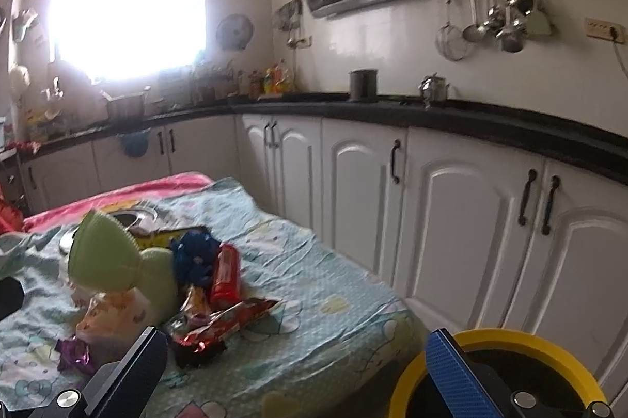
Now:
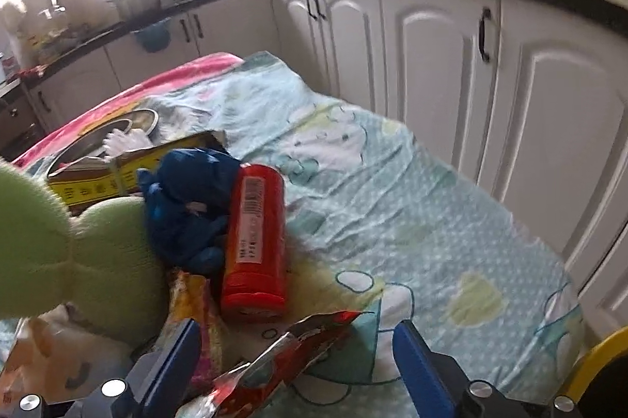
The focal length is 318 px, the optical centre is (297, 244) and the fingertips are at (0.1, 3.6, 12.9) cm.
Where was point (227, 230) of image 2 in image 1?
[212, 271]
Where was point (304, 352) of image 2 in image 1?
[249, 312]
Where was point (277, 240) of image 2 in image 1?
[237, 276]
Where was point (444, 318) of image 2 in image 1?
[317, 311]
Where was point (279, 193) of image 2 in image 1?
[238, 258]
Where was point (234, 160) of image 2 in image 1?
[217, 241]
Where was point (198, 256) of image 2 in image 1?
[199, 280]
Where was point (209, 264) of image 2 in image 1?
[205, 282]
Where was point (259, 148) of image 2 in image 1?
[226, 242]
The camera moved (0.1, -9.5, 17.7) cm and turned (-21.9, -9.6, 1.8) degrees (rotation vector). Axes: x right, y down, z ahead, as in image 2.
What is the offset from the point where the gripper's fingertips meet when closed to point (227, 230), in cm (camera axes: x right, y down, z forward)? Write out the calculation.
In image 1: (212, 271)
Lens distortion: small
Without the rotation = (212, 271) rotated by (21.9, 9.6, -1.8) degrees = (264, 149)
Shift in y = 149 − 230 = -81 px
Pixels from centre = 149 − 244 = -95 px
Depth = (focal length × move down − pixels from centre × move ahead) ÷ shift = (318 × (-9.5) − (-95) × 17.7) ÷ (-81) = (-3021 − (-1681.5)) ÷ (-81) = -1339.5 ÷ (-81) = 16.5 cm
Right of the camera = (x − centre x) × depth ÷ focal length = (227 − 297) × 16.5 ÷ 318 = -3.6 cm
Down from the camera = (y − centre y) × depth ÷ focal length = (230 − 244) × 16.5 ÷ 318 = -0.7 cm
Offset = (right, down, depth) − fingertips = (-3.6, -0.7, 16.5) − (0.1, 3.6, 12.9) = (-3.7, -4.3, 3.6) cm
Between the fingers? no
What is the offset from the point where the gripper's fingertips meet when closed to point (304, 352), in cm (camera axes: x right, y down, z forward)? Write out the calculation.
In image 1: (249, 312)
Lens distortion: small
Without the rotation = (249, 312) rotated by (21.9, 9.6, -1.8) degrees = (304, 189)
Shift in y = 189 − 352 = -163 px
Pixels from centre = 189 − 244 = -55 px
Depth = (focal length × move down − pixels from centre × move ahead) ÷ shift = (318 × (-9.5) − (-55) × 17.7) ÷ (-163) = (-3021 − (-973.5)) ÷ (-163) = -2047.5 ÷ (-163) = 12.6 cm
Right of the camera ≈ 0.3 cm
Down from the camera ≈ 4.5 cm
Offset = (right, down, depth) − fingertips = (0.3, 4.5, 12.6) − (0.1, 3.6, 12.9) = (0.2, 0.9, -0.3) cm
Between the fingers? yes
